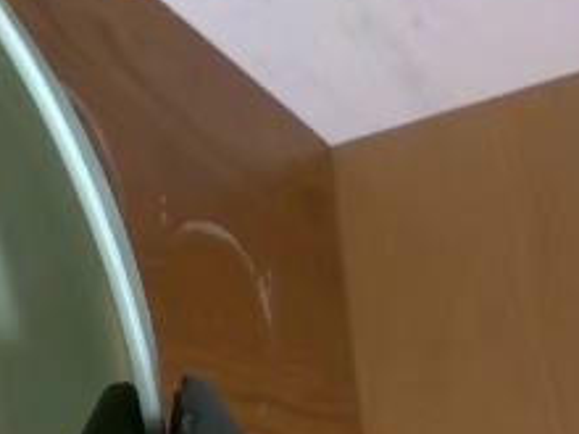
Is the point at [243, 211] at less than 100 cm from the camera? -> Yes
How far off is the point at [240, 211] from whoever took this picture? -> The camera is 73.7 cm from the point at [240, 211].
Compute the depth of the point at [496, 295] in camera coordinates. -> 83.9 cm from the camera.
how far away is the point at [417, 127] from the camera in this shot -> Somewhere near 93.1 cm.
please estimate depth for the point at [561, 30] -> Somewhere near 82.0 cm.
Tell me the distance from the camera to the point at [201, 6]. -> Maybe 72.1 cm.
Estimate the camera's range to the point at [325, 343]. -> The point at [325, 343] sits about 82.2 cm away.
